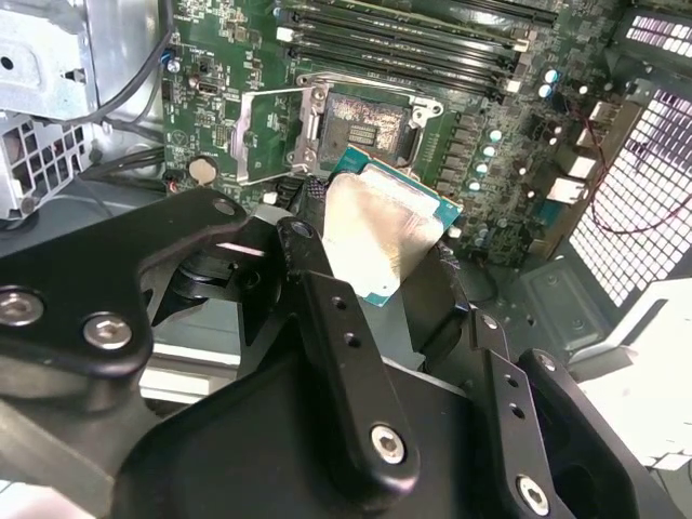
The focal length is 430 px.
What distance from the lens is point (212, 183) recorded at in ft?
1.102

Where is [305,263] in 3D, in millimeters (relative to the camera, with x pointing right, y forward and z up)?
(-9, 99, -1)

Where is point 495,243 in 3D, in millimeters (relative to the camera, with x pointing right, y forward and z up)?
(128, 362, 12)

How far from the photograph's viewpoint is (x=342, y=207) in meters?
0.137

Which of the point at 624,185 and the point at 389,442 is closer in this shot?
the point at 389,442

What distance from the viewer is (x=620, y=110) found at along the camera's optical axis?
0.277 meters

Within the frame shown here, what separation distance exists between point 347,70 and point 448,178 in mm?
109

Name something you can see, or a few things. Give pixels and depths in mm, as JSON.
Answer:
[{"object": "cover", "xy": [266, 134], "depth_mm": 312}]

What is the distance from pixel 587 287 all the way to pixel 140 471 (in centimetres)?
29.8

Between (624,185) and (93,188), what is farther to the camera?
(93,188)

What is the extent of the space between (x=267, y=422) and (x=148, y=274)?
3.5cm

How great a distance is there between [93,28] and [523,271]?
1.197ft

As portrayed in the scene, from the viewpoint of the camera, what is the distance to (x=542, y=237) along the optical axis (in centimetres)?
34.1

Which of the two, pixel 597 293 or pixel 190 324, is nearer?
pixel 190 324

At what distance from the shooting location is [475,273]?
35.8 centimetres

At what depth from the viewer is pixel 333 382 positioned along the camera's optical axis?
69 mm

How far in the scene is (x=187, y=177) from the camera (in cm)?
33.4

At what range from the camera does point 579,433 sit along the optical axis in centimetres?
9.2
